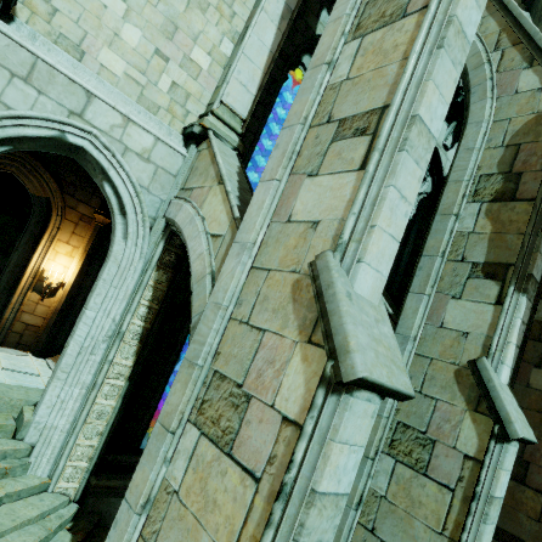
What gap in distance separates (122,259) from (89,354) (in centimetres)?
185

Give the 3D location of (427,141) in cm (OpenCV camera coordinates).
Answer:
(172, -140, 416)

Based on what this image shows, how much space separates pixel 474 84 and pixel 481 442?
312 inches

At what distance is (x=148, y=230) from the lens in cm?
786

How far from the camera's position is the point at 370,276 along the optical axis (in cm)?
383

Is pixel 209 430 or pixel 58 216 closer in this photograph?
pixel 209 430

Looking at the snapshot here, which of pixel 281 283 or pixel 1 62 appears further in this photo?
pixel 1 62

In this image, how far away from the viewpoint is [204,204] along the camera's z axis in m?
6.93

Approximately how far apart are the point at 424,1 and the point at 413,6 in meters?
0.15

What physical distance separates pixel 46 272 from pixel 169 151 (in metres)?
6.59

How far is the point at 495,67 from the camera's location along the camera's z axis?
8.76 m

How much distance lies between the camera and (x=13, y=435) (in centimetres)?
738

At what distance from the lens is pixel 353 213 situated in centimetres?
386

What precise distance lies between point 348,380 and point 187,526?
7.95 feet

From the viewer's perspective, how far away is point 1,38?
6.53m

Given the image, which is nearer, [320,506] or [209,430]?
[320,506]

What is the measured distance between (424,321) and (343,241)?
4505 millimetres

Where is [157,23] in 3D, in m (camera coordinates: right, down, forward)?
(-2.11, -4.71, 8.14)

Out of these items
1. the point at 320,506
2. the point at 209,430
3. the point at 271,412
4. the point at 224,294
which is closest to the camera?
the point at 320,506

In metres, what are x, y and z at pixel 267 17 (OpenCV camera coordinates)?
(0.00, -5.47, 8.90)

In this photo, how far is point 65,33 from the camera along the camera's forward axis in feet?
24.0

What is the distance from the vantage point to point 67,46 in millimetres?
7345

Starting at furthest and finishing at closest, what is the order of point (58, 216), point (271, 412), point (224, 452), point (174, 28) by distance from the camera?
point (58, 216), point (174, 28), point (224, 452), point (271, 412)
